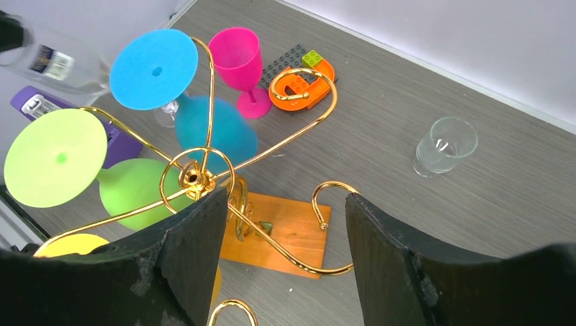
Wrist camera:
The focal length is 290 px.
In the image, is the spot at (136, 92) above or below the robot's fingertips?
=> above
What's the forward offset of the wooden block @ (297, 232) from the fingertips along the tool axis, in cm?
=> about 14.4 centimeters
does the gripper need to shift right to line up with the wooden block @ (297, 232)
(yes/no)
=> yes
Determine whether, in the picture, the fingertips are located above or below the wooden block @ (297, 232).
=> above
